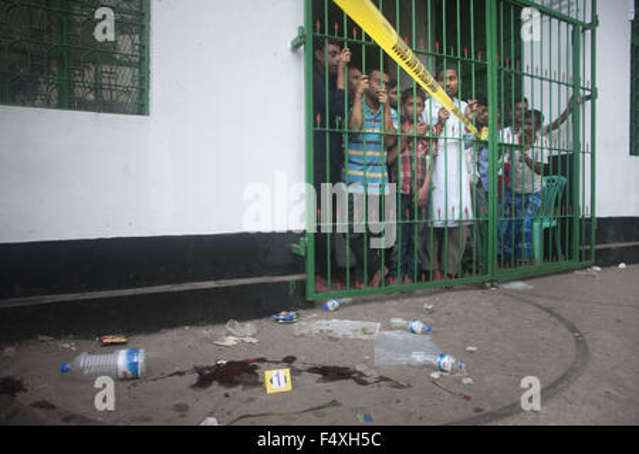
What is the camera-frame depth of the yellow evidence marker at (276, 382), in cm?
203.9
